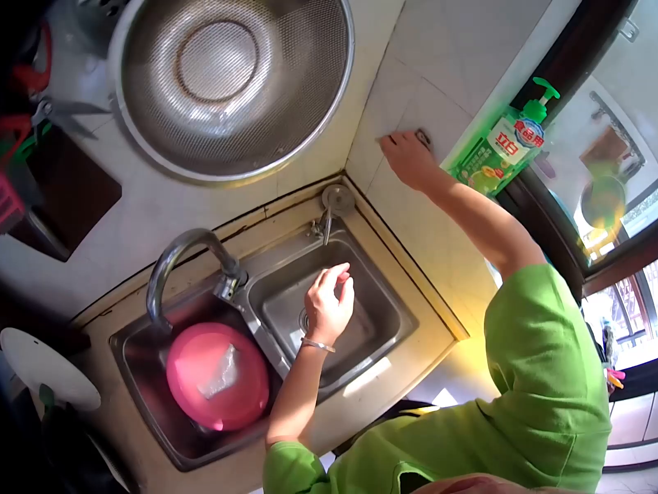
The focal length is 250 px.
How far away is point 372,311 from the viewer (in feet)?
2.387

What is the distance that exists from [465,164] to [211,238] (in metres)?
0.456

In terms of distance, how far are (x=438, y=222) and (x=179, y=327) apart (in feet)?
2.267

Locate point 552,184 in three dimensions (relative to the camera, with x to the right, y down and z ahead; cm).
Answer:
(111.7, -31.6, 88.0)

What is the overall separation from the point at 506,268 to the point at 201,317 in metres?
0.680

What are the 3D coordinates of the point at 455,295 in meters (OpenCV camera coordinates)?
(0.283, 0.114, 0.518)

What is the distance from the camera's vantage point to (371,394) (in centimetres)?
47.3

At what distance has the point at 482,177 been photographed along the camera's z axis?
1.219ft

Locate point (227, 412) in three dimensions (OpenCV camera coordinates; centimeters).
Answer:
(-28.0, 43.0, 52.2)

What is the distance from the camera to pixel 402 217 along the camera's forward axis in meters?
0.561

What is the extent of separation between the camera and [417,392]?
98.5cm

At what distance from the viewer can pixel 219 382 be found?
56.7cm

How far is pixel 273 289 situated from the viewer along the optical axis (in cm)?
79.3

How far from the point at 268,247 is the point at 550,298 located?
56.6 centimetres

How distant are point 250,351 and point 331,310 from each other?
0.387 metres

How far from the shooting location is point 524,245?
0.780 feet

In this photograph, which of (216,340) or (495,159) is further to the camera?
(216,340)

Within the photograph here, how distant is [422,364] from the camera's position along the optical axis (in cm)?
50.5

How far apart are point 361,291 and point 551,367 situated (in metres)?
0.618
